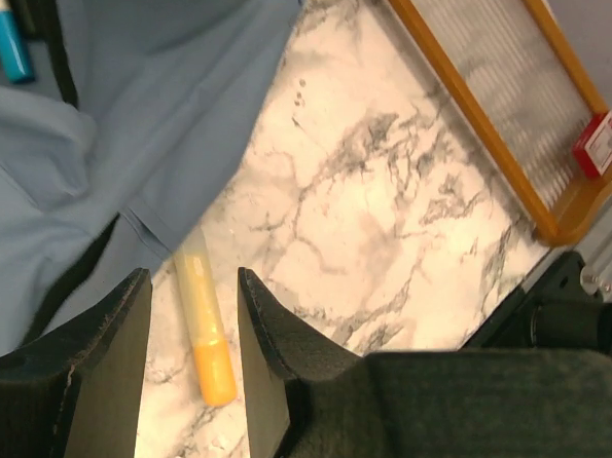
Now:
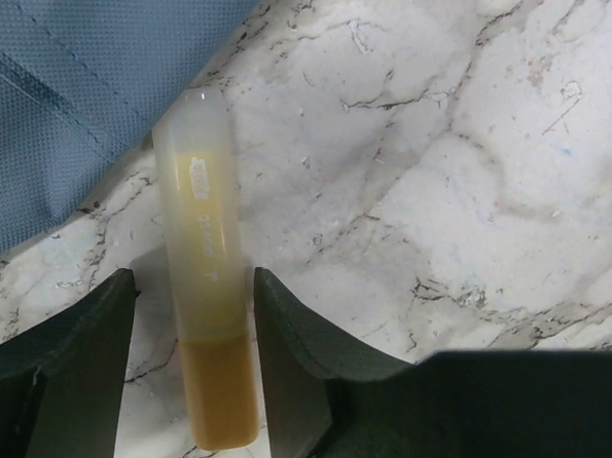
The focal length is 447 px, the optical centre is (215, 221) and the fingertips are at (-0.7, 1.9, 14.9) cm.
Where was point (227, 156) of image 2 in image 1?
[206, 257]
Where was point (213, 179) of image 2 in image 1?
[203, 267]
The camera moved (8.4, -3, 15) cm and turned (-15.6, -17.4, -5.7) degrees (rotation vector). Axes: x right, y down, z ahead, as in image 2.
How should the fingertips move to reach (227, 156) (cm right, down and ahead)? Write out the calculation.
In image 1: (206, 257)
Lens distortion: small
Corrected for the turn = (206, 257) rotated by (15.6, 17.4, 5.7) degrees = (349, 138)
Parallax in x = 349 - 227 = 122 px
Pixels from centre = 349 - 215 = 134 px
Depth = (focal length * move right - pixels from centre * move ahead) / parallax = (447 * 8.4 - 134 * 15) / 122 = (3754.8 - 2010) / 122 = 1744.8 / 122 = 14.3 cm
Right of the camera = (x - centre x) * depth / focal length = (227 - 215) * 14.3 / 447 = 0.4 cm
Down from the camera = (y - centre y) * depth / focal length = (156 - 221) * 14.3 / 447 = -2.1 cm
From the fingertips = (right, down, depth) - fingertips = (0.4, -2.1, 14.3) - (-0.7, 1.9, 14.9) = (1.1, -4.0, -0.6) cm
Between the fingers? no
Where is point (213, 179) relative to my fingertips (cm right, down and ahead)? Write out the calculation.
In image 1: (203, 267)
Lens distortion: small
Corrected for the turn = (203, 267) rotated by (15.6, 17.4, 5.7) degrees = (345, 149)
Parallax in x = 345 - 213 = 132 px
Pixels from centre = 345 - 215 = 130 px
Depth = (focal length * move right - pixels from centre * move ahead) / parallax = (447 * 8.4 - 130 * 15) / 132 = (3754.8 - 1950) / 132 = 1804.8 / 132 = 13.7 cm
Right of the camera = (x - centre x) * depth / focal length = (213 - 215) * 13.7 / 447 = -0.1 cm
Down from the camera = (y - centre y) * depth / focal length = (179 - 221) * 13.7 / 447 = -1.3 cm
From the fingertips = (right, down, depth) - fingertips = (-0.1, -1.3, 13.7) - (-0.7, 1.9, 14.9) = (0.6, -3.2, -1.2) cm
Between the fingers? no
